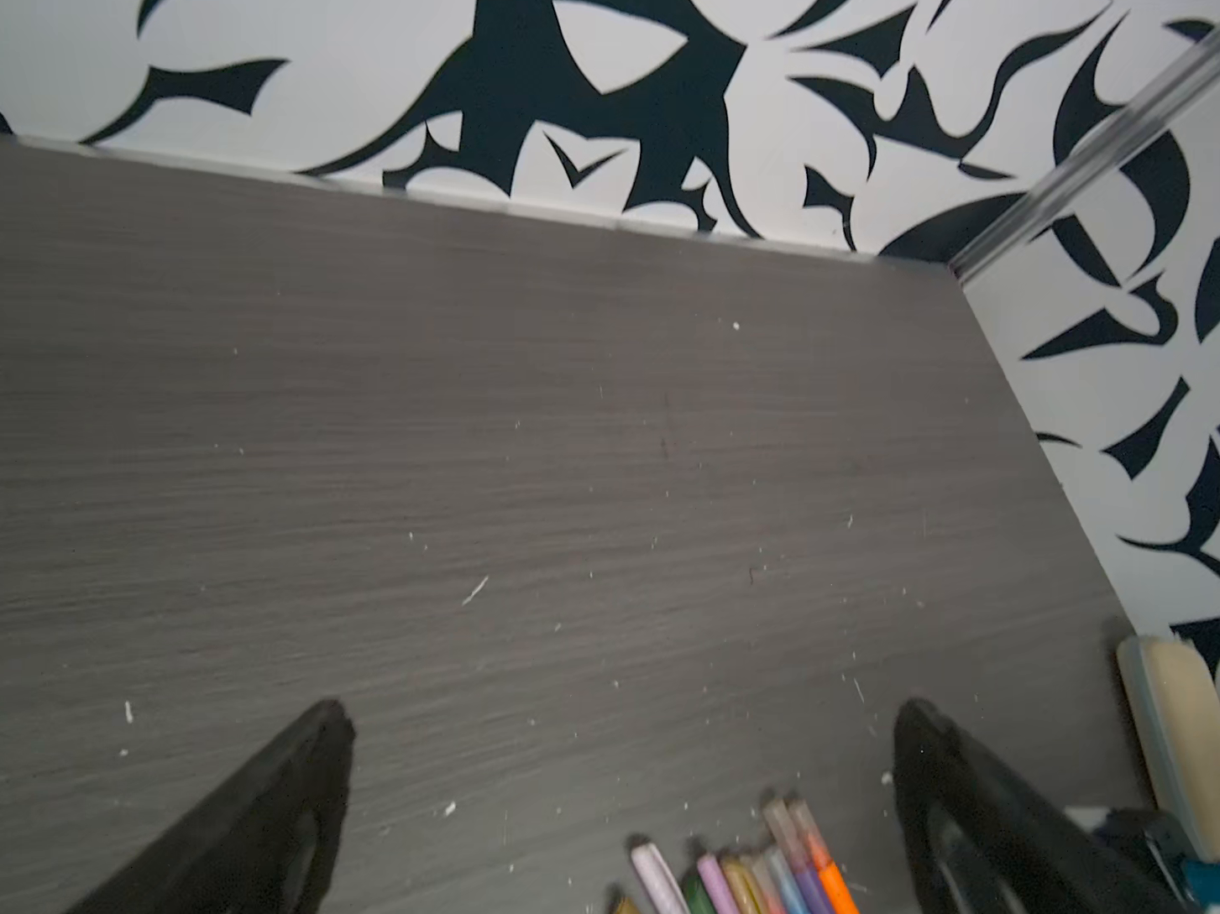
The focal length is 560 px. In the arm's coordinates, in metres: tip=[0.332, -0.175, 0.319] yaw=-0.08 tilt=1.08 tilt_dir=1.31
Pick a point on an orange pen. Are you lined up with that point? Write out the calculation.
Orange pen: pixel (833, 883)
Where the gripper would land if it went straight down: (440, 792)
Offset right in the picture ~ 0.257 m
Offset up in the picture ~ -0.047 m
Picture right, in the arm's axes = (cos(yaw), sin(yaw)) = (cos(-0.08), sin(-0.08)) = (0.997, -0.080)
Picture up, in the arm's axes = (-sin(yaw), cos(yaw)) = (0.080, 0.997)
Move = offset right * picture right + offset up * picture up = 0.257 * (0.997, -0.080) + (-0.047) * (0.080, 0.997) = (0.252, -0.067) m
Goal = tip + move = (0.332, -0.175) + (0.252, -0.067) = (0.584, -0.242) m
Distance to move = sqrt(0.252**2 + (-0.067)**2) = 0.261 m
Lined up (within 0.02 m)? 0.261 >= 0.02, so no
